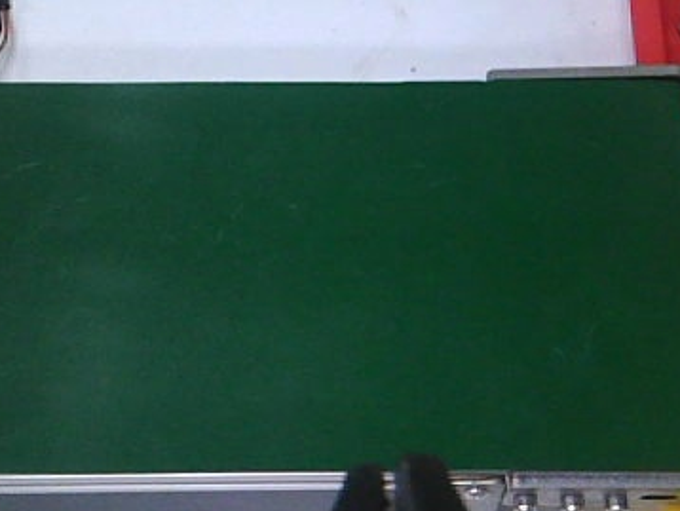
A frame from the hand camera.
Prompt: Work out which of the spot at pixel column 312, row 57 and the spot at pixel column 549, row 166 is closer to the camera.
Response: the spot at pixel column 549, row 166

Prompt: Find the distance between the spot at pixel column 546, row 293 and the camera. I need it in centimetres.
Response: 31.5 centimeters

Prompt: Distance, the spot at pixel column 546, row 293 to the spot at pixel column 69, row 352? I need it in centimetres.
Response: 16.1 centimeters

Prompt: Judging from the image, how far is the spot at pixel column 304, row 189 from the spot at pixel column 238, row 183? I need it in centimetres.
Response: 2.4 centimeters

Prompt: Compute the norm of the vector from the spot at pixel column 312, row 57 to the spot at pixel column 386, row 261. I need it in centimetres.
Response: 16.1 centimeters

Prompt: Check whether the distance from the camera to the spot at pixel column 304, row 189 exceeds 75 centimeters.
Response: nope

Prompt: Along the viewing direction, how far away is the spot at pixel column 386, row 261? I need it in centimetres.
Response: 32.4 centimeters

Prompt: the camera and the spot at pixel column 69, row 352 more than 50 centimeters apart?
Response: nope

